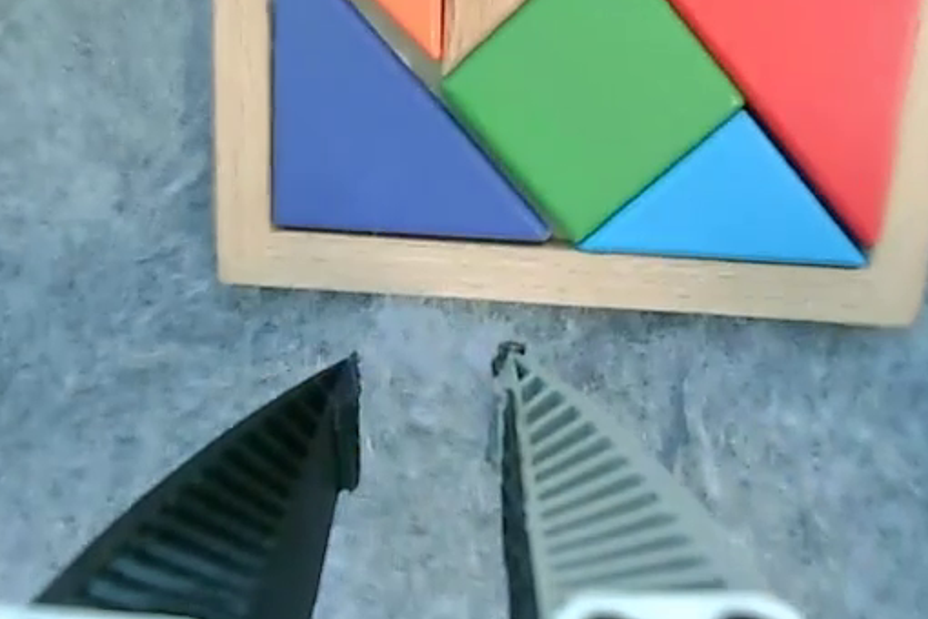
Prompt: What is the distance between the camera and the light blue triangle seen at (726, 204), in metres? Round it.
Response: about 0.13 m

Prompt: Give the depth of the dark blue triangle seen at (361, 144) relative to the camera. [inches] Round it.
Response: about 5 in

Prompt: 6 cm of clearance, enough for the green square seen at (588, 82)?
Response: yes

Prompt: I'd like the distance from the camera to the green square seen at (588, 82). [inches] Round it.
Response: about 5 in

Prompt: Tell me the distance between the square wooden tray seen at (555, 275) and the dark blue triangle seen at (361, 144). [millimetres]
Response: about 40 mm

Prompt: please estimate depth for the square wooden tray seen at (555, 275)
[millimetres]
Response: about 141 mm

